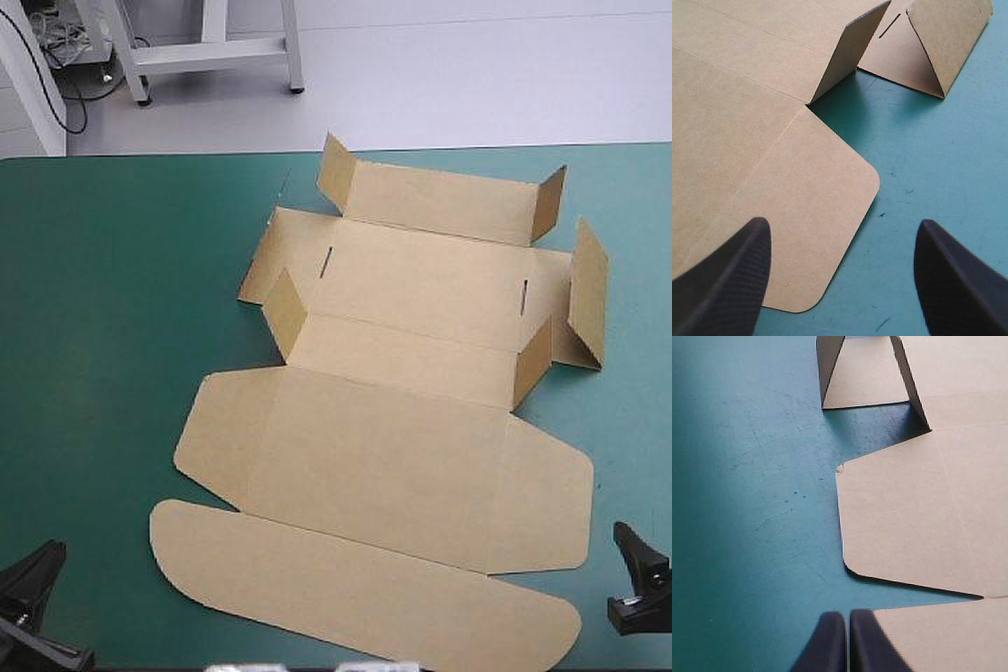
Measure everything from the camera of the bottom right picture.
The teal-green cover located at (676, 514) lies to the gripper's left.
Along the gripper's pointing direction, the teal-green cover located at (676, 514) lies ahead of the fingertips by 277 millimeters.
